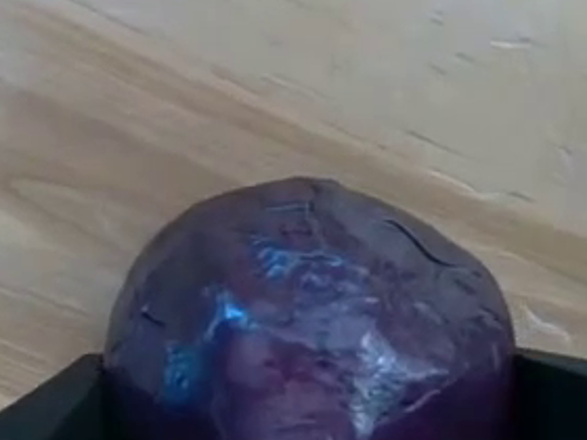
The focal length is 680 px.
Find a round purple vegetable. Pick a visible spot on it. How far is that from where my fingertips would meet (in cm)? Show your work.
Where the fingertips would meet: pixel (300, 379), depth ~ 10.9 cm
Round purple vegetable: pixel (313, 342), depth ~ 8.2 cm
Forward = object depth - fingertip depth = 8.2 - 10.9 = -2.7 cm
Right of the fingertips ~ -0.1 cm
Down from the fingertips ~ -0.9 cm
Distance = sqrt(forward**2 + right**2 + down**2) = sqrt((-2.7)**2 + (-0.1)**2 + (-0.9)**2) = 2.8 cm
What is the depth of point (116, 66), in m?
0.117
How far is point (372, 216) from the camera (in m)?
0.093
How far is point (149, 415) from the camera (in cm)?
8.8
